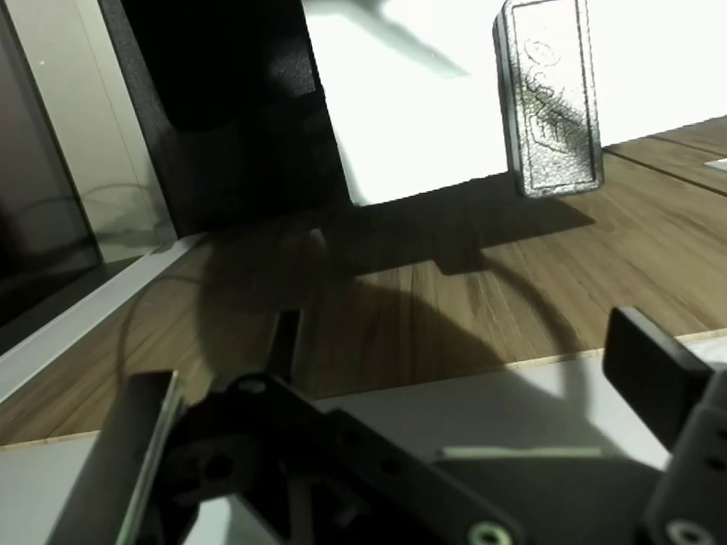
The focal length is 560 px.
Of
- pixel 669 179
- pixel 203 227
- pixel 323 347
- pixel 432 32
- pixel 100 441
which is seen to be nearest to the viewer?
pixel 100 441

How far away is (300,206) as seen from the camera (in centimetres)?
131.3

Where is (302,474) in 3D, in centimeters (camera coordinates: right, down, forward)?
(-1.0, 3.4, 9.3)

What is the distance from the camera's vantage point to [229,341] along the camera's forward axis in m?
0.689

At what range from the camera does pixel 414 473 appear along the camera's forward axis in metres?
0.082

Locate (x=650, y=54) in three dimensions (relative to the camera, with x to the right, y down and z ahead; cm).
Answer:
(18.5, -14.0, 36.0)

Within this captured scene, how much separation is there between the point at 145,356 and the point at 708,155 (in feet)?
3.062

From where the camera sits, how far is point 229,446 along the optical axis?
0.113 meters

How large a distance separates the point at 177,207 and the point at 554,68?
3.788ft

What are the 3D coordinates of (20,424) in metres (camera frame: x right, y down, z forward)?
(-0.380, 0.168, 0.610)

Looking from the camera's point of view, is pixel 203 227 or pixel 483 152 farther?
pixel 203 227

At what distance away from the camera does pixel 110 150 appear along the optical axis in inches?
52.23

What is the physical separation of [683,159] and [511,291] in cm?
53.0

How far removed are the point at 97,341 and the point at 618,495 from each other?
0.848m

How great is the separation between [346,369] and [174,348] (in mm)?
275

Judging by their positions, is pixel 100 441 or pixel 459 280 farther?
pixel 459 280

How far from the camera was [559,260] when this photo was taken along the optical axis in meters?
0.673

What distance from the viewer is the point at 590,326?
1.676ft

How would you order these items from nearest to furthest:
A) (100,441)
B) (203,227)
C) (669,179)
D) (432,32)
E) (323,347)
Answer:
(100,441), (432,32), (323,347), (669,179), (203,227)

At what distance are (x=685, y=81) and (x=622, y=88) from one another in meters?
0.037

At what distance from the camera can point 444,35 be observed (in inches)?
15.06

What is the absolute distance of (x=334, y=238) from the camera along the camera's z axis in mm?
1055
